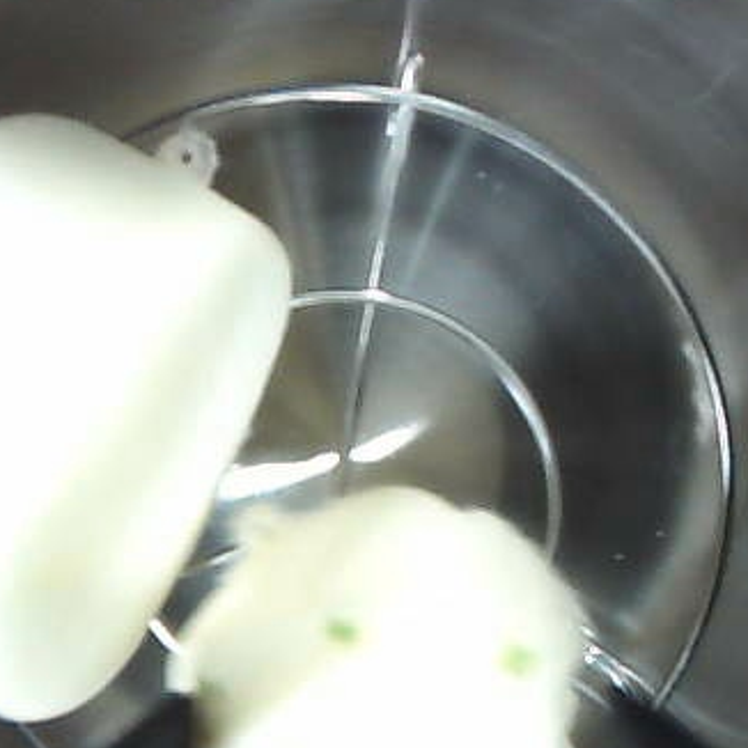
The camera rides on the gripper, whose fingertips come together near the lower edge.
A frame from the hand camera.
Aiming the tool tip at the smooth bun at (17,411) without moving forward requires 3.6 centimeters left and 4.3 centimeters up.
